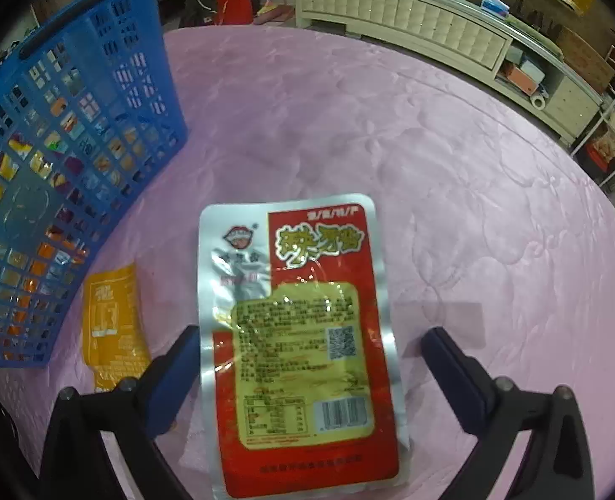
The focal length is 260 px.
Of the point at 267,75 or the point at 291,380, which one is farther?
the point at 267,75

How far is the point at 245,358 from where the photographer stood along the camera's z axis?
97mm

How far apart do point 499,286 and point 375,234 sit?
74 mm

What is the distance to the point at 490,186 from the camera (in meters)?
0.128

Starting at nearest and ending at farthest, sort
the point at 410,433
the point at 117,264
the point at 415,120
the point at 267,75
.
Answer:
the point at 410,433 < the point at 117,264 < the point at 415,120 < the point at 267,75

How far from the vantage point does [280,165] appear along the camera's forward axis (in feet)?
0.445

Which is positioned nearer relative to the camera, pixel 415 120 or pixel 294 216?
pixel 294 216

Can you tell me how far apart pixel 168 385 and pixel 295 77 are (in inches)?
8.25

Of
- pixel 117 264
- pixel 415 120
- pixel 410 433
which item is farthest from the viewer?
pixel 415 120

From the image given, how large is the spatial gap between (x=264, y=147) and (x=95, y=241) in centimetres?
12.1

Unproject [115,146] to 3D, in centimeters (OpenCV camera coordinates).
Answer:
(-10.6, -5.7, 10.4)

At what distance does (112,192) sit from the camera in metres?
0.120

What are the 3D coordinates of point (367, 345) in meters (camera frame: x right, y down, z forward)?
(0.025, 0.039, 0.099)

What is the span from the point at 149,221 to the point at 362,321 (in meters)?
0.124

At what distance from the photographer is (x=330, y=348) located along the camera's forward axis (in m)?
0.099

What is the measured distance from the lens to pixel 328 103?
155 mm

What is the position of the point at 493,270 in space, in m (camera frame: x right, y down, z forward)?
(0.098, 0.010, 0.110)

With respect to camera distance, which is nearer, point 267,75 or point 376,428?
point 376,428

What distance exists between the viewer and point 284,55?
0.613 feet

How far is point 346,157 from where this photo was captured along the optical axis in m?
0.137

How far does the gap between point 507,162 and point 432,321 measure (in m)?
0.132

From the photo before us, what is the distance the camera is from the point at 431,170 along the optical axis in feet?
0.433

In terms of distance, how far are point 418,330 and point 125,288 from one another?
0.478 ft
